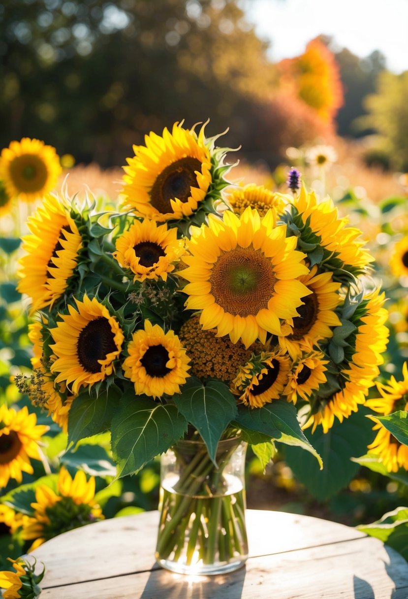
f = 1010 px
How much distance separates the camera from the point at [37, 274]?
1.29 metres
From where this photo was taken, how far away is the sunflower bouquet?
1.19 metres
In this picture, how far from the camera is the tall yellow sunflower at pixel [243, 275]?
1.17 metres
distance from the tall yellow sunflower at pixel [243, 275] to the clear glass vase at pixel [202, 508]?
0.35 metres
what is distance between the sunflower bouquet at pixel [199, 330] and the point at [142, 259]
0.11 metres
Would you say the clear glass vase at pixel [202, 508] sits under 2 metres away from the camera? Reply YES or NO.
YES
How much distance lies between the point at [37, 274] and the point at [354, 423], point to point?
0.70 metres
